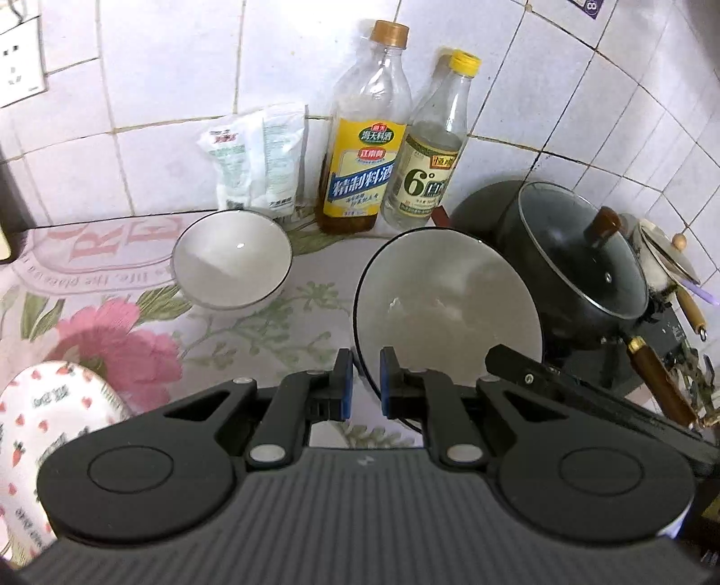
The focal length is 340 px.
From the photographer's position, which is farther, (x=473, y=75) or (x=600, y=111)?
(x=600, y=111)

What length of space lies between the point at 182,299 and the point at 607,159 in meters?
0.756

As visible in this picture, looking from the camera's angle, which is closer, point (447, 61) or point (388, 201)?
point (447, 61)

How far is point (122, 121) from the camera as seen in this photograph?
0.899 ft

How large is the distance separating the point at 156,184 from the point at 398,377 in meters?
0.398

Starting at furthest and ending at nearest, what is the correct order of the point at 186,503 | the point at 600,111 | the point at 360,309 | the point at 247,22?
the point at 600,111
the point at 247,22
the point at 360,309
the point at 186,503

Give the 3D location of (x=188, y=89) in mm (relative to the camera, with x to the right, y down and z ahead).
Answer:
(-183, -197, 278)

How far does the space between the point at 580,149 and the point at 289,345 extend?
0.571 m

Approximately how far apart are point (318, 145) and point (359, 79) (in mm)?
104

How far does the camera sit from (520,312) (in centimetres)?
18.8

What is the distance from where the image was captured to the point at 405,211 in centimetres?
43.2

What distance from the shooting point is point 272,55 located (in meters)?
0.278

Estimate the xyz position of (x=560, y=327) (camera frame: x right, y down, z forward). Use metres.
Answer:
(0.246, 0.062, 0.364)

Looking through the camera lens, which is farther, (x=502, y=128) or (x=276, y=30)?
(x=502, y=128)

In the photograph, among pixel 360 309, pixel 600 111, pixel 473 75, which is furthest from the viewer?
pixel 600 111

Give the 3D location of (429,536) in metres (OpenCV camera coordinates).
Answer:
(0.010, 0.039, 0.039)

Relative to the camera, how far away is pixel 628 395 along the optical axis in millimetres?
534

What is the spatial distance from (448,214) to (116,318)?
0.505m

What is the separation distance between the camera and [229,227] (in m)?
0.335

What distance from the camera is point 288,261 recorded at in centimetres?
31.2

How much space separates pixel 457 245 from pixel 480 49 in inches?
11.25

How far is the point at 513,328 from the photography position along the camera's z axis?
18.8 cm

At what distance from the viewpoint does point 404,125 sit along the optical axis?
1.078 ft
